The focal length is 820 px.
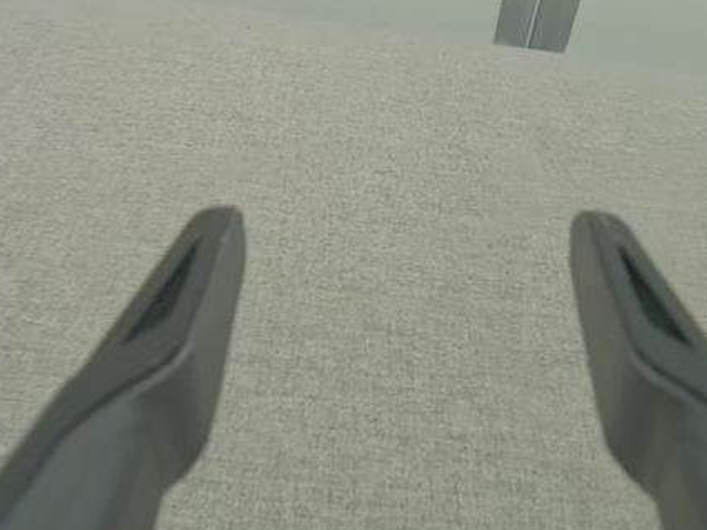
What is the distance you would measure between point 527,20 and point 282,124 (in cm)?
48.8

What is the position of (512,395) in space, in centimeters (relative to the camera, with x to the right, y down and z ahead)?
(4.7, 3.8, 24.3)

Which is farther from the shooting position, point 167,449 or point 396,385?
point 396,385

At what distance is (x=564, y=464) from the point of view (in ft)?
0.746

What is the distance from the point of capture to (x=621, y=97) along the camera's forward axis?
0.410 m

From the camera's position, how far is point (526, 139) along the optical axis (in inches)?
14.01

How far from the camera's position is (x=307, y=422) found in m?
0.229

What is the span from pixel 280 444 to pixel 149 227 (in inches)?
3.89

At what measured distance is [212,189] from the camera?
0.996 feet

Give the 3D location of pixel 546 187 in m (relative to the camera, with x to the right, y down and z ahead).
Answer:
(0.079, -0.032, 0.326)

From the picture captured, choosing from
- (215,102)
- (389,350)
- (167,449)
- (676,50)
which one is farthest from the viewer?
(676,50)

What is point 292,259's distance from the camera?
27.7 centimetres

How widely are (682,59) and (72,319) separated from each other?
689 mm

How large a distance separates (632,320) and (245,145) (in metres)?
0.259

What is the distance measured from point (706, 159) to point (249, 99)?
0.684 ft

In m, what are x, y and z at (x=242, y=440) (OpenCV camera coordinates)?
(-0.029, 0.046, 0.223)

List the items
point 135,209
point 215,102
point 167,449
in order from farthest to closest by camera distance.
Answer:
point 215,102 > point 135,209 > point 167,449

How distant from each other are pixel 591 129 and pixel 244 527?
0.824 feet

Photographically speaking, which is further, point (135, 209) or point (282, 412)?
point (135, 209)

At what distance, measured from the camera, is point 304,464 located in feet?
0.723

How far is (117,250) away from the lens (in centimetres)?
27.4

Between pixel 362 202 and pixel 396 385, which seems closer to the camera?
pixel 396 385

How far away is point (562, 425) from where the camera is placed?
0.236m
